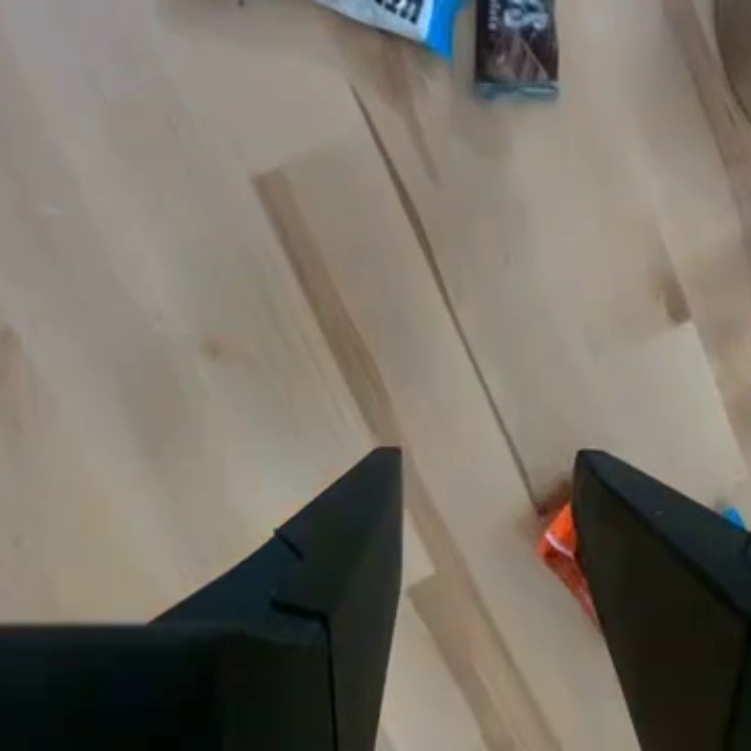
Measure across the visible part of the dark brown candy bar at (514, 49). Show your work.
Actual size ~ 2.8 cm
Opposite edges: (476, 49), (558, 49)
Size in pixels = 558 - 476 = 82 px
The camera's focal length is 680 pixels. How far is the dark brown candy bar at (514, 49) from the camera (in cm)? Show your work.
Depth = focal length * actual size / size in pixels = 680 * 2.8 / 82 = 23.2 cm
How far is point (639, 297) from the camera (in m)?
0.26
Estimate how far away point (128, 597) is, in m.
0.23
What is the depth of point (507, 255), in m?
0.24
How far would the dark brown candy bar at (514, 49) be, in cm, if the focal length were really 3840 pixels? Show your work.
Depth = focal length * actual size / size in pixels = 3840 * 2.8 / 82 = 131.1 cm
